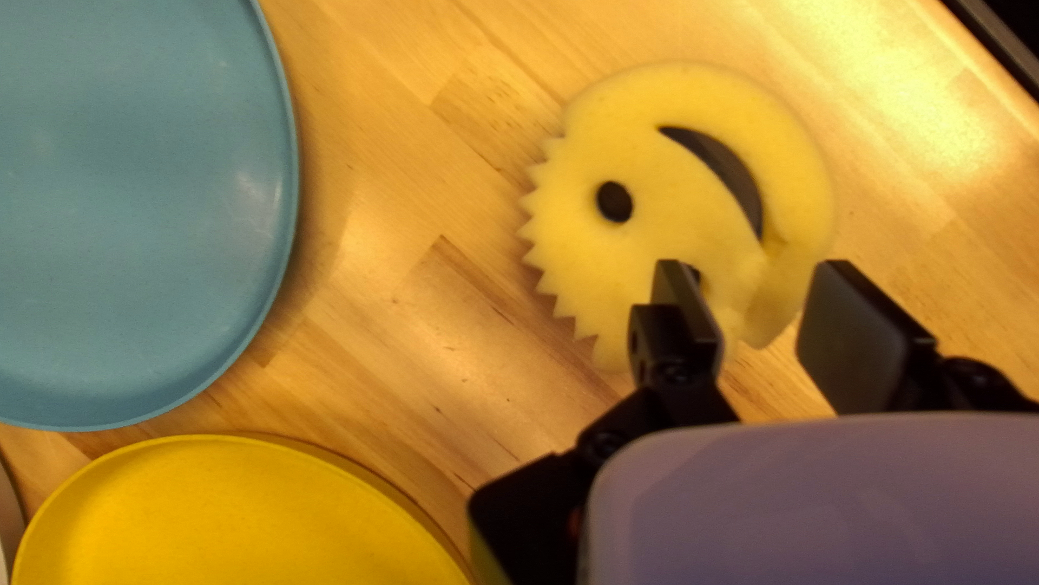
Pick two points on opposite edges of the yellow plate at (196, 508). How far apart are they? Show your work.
Actual span ≈ 17.8 cm
Opposite edges: (39, 509), (417, 509)
Apparent span = 417 - 39 = 378 px
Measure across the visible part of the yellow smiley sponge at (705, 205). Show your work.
Actual span ≈ 10.7 cm
Opposite edges: (522, 236), (831, 185)
Apparent span = √((831 - 522)² + (236 - 185)²) = 313 px
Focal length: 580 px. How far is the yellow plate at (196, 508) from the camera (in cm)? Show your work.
Depth = focal length · actual span / apparent span = 580 · 17.8 / 378 = 27.3 cm
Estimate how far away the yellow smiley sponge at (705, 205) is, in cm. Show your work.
Depth = focal length · actual span / apparent span = 580 · 10.7 / 313 = 19.8 cm
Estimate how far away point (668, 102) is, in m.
0.191
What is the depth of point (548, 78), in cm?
22.2
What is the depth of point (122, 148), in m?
0.244
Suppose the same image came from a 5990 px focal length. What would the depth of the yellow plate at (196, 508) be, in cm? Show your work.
Depth = focal length · actual span / apparent span = 5990 · 17.8 / 378 = 282.1 cm
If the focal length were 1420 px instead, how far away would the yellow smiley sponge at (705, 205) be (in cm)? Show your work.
Depth = focal length · actual span / apparent span = 1420 · 10.7 / 313 = 48.5 cm
